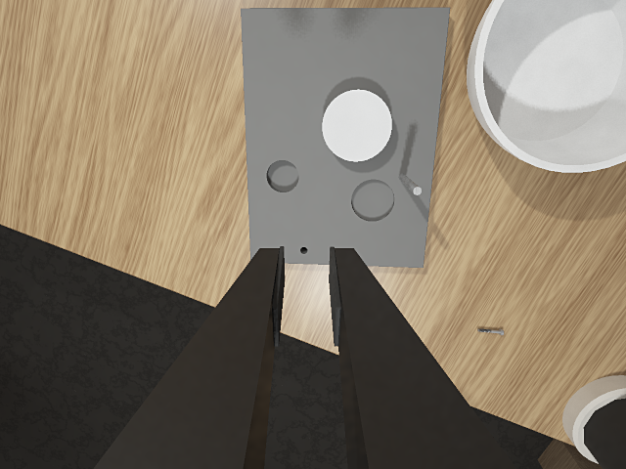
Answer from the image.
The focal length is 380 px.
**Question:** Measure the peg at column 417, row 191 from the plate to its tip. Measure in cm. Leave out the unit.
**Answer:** 6.0

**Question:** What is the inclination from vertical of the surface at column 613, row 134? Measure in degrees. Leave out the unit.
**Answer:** 13

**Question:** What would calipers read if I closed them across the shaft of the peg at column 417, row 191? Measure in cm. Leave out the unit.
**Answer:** 0.5

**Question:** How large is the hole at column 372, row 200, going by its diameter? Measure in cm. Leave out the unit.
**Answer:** 3.5

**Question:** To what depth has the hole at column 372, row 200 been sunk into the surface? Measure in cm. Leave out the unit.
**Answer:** 0.4

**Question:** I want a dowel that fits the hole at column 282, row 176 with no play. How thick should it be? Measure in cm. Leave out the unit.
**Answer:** 2.6

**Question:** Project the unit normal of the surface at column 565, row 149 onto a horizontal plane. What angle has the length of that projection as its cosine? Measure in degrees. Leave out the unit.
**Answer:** 15

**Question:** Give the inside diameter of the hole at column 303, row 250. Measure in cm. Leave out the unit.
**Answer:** 0.6

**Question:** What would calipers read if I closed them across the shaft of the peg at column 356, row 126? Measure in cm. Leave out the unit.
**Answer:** 5.1

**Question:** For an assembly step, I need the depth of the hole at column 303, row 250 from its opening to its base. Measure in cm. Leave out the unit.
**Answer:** 1.1

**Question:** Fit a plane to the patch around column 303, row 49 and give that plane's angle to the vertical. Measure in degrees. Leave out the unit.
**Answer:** 90

